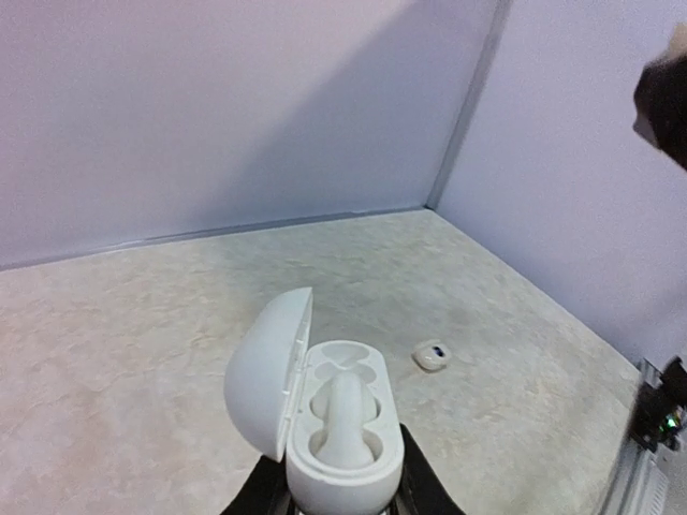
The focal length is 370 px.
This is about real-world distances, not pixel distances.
**How far does the spot at (447,299) sit from the spot at (170,460)? Tell me briefly.**
Roughly 51.4 centimetres.

**Less than 30 centimetres between the lens and the spot at (400,275)?**
no

**Could you estimate how far the spot at (447,299) is from the camera? Tell me briefly.**
Looks like 63.8 centimetres.

**Range to the spot at (170,460)? Tell me briefly.**
About 28.2 centimetres from the camera.

**I'd like to know which is nearer the camera: the spot at (574,433) or the spot at (316,370). Answer in a sentence.**
The spot at (316,370) is closest.

**Distance to the spot at (582,290) exceeds distance to the spot at (152,267) by how much? Answer in a sentence.**
It's 24.7 centimetres deeper.

